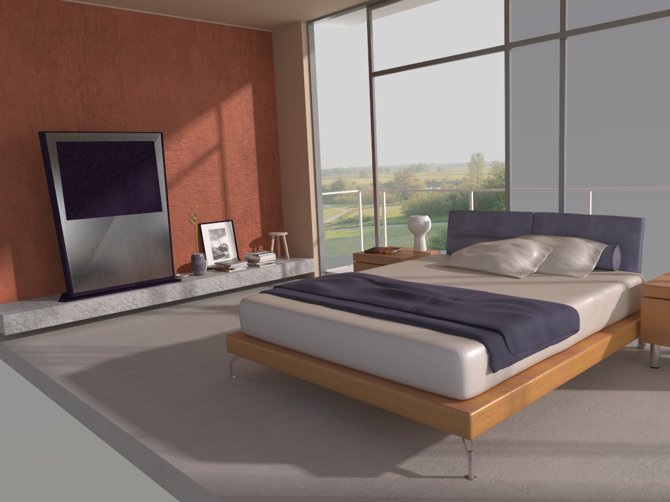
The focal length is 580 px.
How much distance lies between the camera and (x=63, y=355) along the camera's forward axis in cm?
468

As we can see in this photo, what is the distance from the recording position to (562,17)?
4821mm

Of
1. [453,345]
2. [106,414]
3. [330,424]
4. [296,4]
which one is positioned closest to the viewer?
[453,345]

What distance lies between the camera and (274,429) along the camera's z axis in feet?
10.4

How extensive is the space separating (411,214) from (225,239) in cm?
1806

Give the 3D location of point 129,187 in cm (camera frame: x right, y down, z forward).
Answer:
(-207, -64, 583)

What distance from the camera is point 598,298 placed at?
352cm

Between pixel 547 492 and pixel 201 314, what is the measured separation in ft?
13.4

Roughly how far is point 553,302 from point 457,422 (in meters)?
1.10

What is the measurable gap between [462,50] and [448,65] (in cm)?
83

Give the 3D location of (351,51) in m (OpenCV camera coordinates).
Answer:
(0.67, -8.06, 23.41)

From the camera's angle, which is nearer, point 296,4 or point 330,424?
point 330,424

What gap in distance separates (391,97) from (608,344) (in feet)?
70.2

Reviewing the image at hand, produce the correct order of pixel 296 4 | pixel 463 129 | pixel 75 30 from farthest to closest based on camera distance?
1. pixel 463 129
2. pixel 296 4
3. pixel 75 30

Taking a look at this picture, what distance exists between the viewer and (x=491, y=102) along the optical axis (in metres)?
24.0

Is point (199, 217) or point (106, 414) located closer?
point (106, 414)

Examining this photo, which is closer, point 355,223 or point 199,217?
point 199,217

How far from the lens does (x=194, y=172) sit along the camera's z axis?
6.78m

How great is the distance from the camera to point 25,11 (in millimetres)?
5458

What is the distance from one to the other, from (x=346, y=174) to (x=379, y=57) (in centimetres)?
489

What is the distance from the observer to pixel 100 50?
19.5ft

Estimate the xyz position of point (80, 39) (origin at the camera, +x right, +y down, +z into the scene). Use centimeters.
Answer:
(-255, -212, 581)

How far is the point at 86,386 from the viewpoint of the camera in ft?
13.0
